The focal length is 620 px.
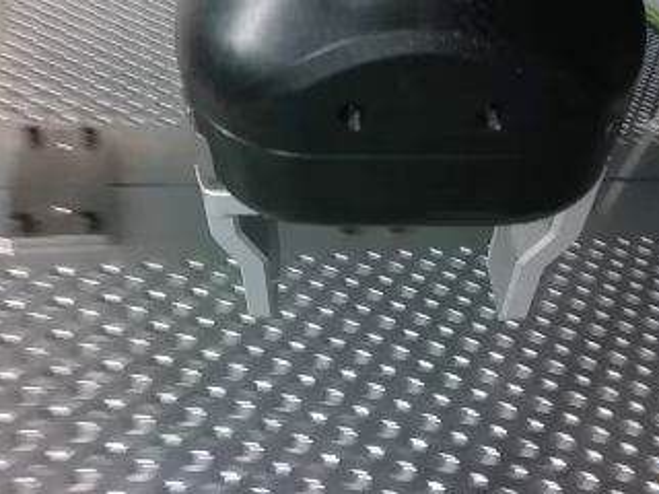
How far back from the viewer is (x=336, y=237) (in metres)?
0.358

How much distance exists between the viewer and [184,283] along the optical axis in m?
0.310

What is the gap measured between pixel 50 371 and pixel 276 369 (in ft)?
0.308

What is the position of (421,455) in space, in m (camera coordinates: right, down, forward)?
(0.038, 0.088, 0.259)

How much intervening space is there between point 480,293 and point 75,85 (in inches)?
11.79

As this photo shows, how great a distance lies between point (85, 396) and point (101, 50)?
0.310 metres

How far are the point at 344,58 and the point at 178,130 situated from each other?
0.352m

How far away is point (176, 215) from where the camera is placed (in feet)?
1.137

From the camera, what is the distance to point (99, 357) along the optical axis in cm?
26.7

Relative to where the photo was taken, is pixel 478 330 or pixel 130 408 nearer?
pixel 130 408

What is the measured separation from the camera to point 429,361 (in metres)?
0.299

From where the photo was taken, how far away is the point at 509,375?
302mm

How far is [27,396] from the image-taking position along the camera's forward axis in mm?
247

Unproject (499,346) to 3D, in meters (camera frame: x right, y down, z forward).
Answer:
(0.087, 0.051, 0.316)

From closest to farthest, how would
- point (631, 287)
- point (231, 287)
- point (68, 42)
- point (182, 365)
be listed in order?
point (182, 365)
point (231, 287)
point (631, 287)
point (68, 42)

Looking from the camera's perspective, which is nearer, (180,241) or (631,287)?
(180,241)

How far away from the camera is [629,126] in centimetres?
55.1
